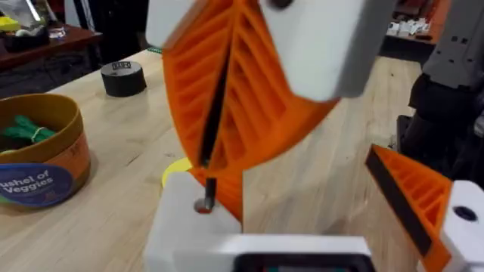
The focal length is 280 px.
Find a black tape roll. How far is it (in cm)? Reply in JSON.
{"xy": [123, 76], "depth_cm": 57.0}
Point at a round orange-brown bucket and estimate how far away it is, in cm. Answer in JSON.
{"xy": [44, 168], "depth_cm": 30.9}
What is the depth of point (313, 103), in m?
0.094
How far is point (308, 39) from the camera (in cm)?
8.5
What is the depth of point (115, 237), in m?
0.317
